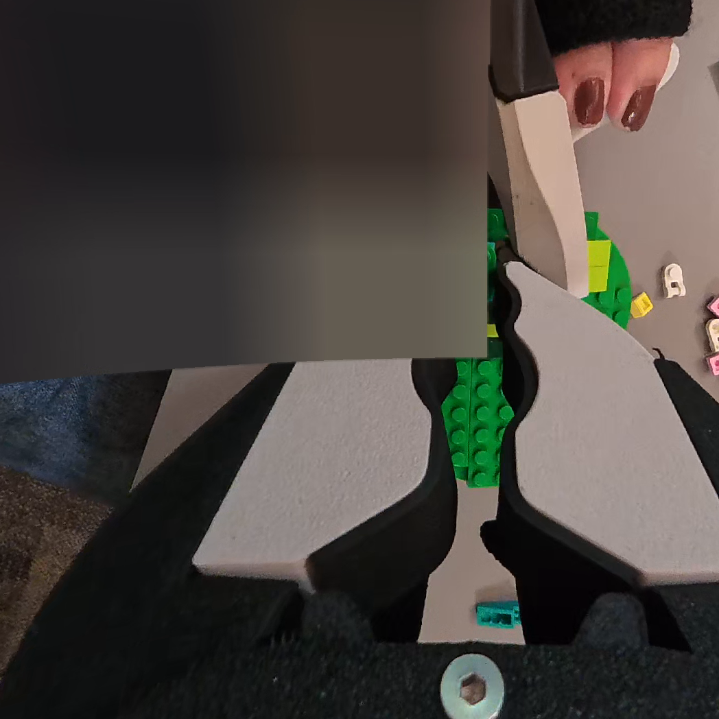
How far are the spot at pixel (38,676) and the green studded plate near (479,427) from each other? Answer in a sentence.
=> Taking depth into account, the spot at pixel (38,676) and the green studded plate near (479,427) are 13.0cm apart.
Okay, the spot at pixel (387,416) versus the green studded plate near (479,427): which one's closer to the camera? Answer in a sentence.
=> Between the green studded plate near (479,427) and the spot at pixel (387,416), the nearer to the camera turns out to be the spot at pixel (387,416).
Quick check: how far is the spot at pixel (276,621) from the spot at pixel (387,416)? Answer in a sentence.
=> distance from the spot at pixel (276,621) to the spot at pixel (387,416) is roughly 3.1cm
